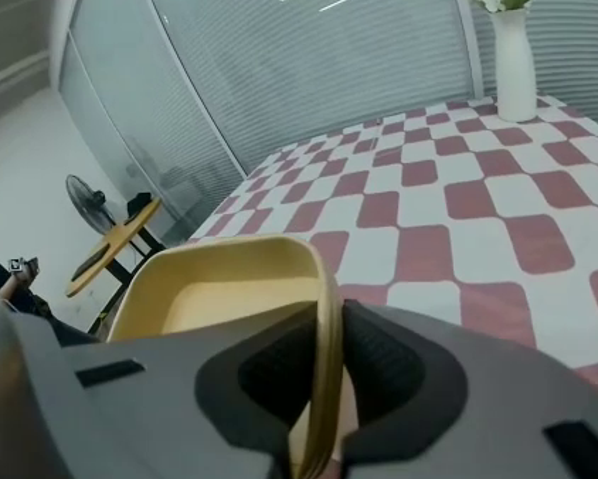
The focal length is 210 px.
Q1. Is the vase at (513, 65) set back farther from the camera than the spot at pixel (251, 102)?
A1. No

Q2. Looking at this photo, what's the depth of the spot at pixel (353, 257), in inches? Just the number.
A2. 10.9

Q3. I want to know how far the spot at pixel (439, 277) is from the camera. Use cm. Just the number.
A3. 19.5

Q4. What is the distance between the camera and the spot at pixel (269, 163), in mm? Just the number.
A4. 754

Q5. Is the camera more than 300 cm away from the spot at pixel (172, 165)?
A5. No

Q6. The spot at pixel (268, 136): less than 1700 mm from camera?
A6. Yes

